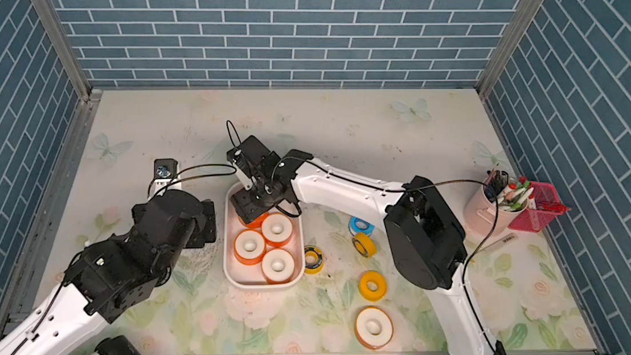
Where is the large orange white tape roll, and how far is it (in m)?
(249, 245), 0.919 m
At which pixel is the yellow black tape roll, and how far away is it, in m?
(313, 256), 0.908 m
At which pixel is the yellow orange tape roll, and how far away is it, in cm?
(372, 285), 87.4 cm
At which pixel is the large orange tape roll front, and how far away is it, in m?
(374, 329), 0.820 m
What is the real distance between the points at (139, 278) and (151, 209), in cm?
8.2
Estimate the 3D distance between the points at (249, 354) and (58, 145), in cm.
74.6
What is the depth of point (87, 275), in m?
0.49
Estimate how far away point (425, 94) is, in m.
1.26
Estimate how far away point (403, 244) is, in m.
0.53
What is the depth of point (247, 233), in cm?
91.8
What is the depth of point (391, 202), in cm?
56.2
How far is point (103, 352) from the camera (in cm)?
65.1
